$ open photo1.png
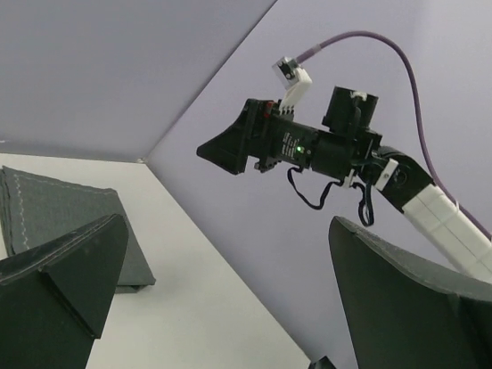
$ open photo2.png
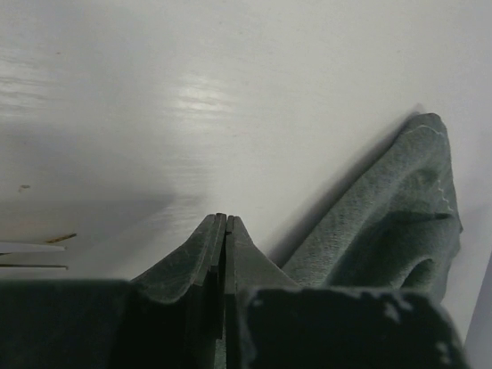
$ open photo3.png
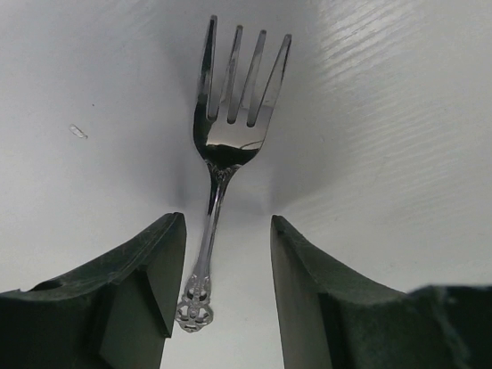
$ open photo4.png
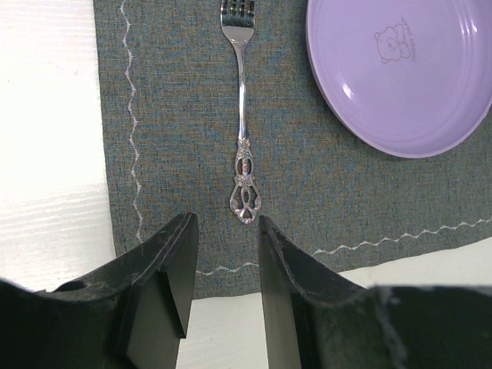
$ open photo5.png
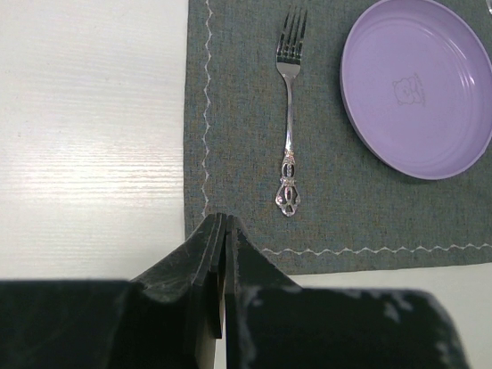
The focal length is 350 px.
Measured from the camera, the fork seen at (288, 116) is 0.343 m away.
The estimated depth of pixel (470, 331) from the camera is 0.382 m.
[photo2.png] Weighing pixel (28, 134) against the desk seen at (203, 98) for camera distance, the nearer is pixel (28, 134).
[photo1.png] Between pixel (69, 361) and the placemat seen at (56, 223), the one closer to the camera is pixel (69, 361).
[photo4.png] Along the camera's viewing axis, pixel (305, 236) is 0.291 m out.
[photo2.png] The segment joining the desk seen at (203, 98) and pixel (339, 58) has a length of 0.101 m.
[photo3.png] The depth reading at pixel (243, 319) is 0.223 m.
